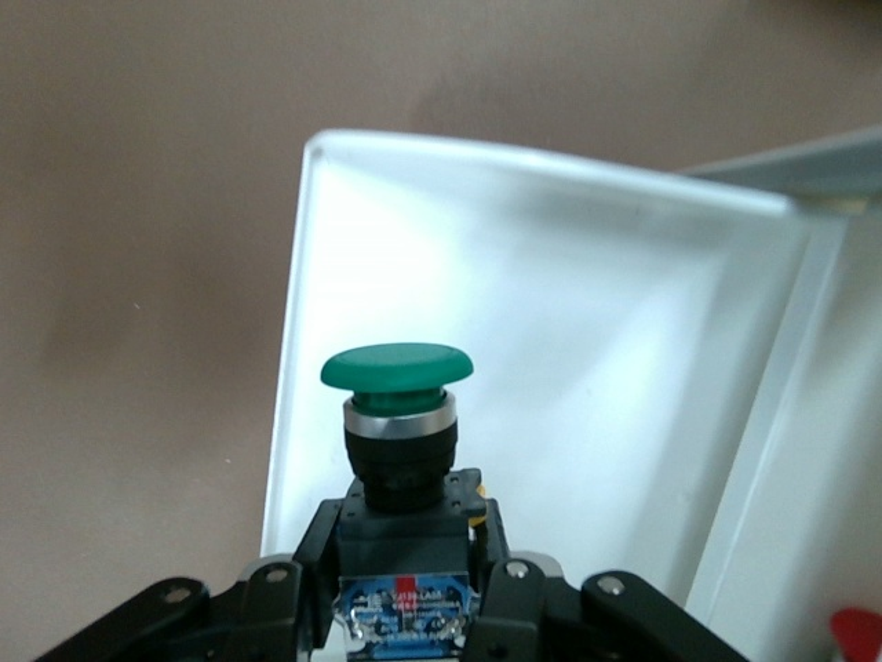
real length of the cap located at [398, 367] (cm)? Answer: I'd say 3.5cm.
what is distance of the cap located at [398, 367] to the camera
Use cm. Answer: It's 13.0cm away.
